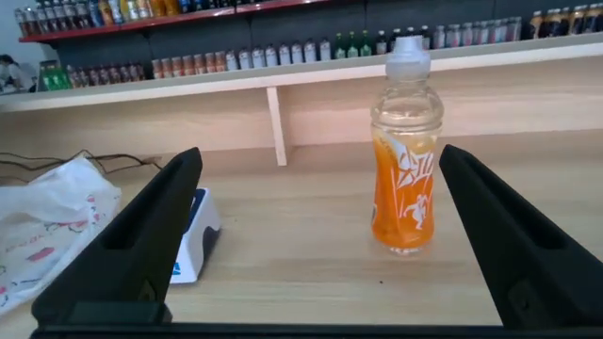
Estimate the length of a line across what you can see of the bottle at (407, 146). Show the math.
Physical size ≈ 22.1 cm
Edge pixels: (407, 37), (407, 253)
Size in the image = 253 - 37 = 216 px
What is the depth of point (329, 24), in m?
1.93
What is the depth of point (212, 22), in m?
2.02
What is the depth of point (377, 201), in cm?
33.5
